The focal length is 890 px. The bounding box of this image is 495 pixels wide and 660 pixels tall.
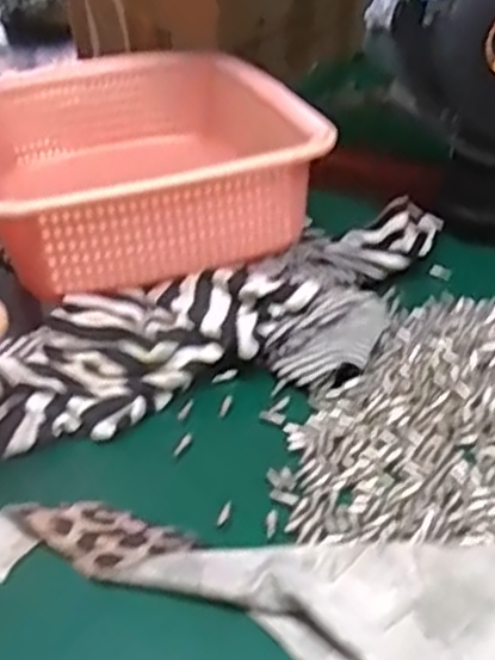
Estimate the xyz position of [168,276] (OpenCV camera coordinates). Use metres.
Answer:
(-0.046, -0.032, 0.531)

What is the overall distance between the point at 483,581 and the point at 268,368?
7.02 inches

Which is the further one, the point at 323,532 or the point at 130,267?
the point at 130,267

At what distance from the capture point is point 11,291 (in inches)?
25.84

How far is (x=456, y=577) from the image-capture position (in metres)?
0.376

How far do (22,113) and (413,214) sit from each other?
0.314 metres

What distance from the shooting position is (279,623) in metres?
0.363

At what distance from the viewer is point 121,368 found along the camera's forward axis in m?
0.485

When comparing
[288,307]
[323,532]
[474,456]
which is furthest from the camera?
[288,307]

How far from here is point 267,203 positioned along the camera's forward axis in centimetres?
52.4

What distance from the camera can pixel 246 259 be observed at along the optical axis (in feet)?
1.785

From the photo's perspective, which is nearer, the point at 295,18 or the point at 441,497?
the point at 441,497

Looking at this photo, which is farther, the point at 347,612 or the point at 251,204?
the point at 251,204

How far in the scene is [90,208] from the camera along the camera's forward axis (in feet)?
1.586

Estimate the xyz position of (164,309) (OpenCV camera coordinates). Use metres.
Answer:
(-0.047, -0.011, 0.511)

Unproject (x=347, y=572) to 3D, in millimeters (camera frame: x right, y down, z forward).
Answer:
(44, 105, 384)

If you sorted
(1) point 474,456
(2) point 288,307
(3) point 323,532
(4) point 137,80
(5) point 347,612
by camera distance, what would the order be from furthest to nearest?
(4) point 137,80, (2) point 288,307, (1) point 474,456, (3) point 323,532, (5) point 347,612

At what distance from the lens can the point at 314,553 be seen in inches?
15.46

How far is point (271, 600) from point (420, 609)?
0.206ft

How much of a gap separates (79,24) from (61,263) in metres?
0.393

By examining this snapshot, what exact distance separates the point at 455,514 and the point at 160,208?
226 mm

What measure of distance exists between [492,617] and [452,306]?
23.3 cm

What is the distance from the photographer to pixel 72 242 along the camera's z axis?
0.498 meters
